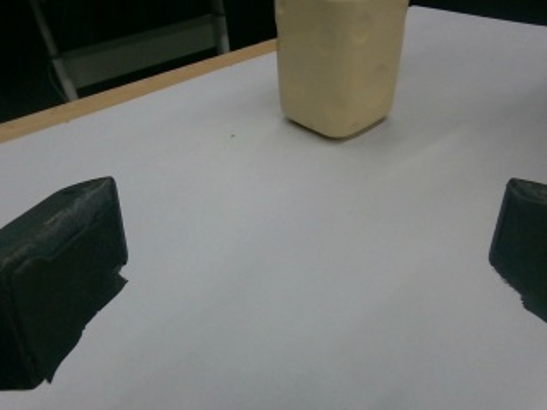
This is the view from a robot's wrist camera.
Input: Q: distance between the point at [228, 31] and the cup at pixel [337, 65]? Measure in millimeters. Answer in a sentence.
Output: It comes to 1611 mm.
